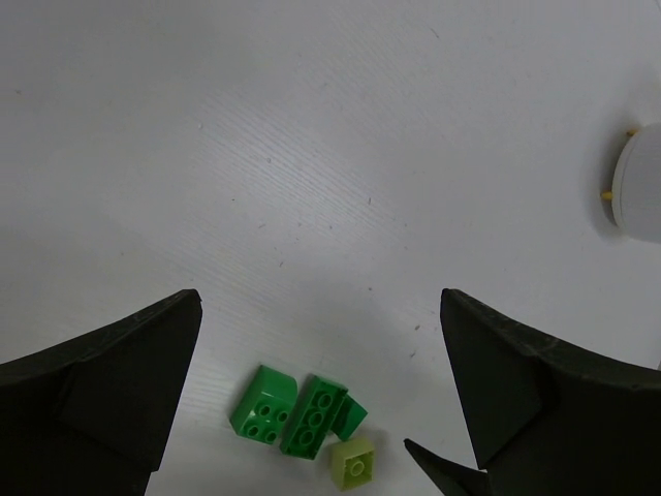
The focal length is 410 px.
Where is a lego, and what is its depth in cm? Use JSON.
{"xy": [260, 415], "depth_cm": 28.1}
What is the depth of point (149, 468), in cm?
11.1
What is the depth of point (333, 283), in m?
0.319
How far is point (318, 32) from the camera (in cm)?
27.7
